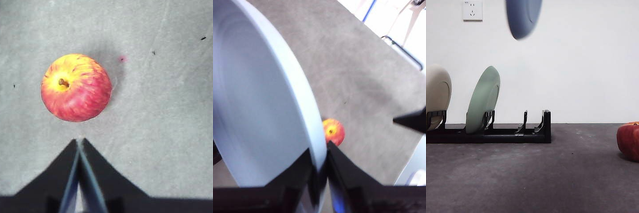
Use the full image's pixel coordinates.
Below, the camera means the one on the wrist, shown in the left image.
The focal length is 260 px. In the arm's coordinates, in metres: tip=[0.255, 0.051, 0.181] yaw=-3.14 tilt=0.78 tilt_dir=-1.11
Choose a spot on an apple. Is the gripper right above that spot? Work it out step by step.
Apple: at (77, 87)
Going straight down, the gripper lands at: (144, 164)
Error right in the picture ≈ -0.050 m
Error up in the picture ≈ 0.072 m
Picture right, in the arm's axes = (cos(yaw), sin(yaw)) = (cos(-3.14), sin(-3.14)) = (-1.000, -0.002)
Picture up, in the arm's axes = (-sin(yaw), cos(yaw)) = (0.002, -1.000)
Move = error right · picture right + error up · picture up = -0.050 · (-1.000, -0.002) + 0.072 · (0.002, -1.000) = (0.050, -0.072) m
New position = tip + move = (0.255, 0.051) + (0.050, -0.072) = (0.305, -0.021) m
Distance to move = √(0.050² + (-0.072)²) = 0.088 m
Lined up (within 0.02 m)? 0.088 ≥ 0.02, so no
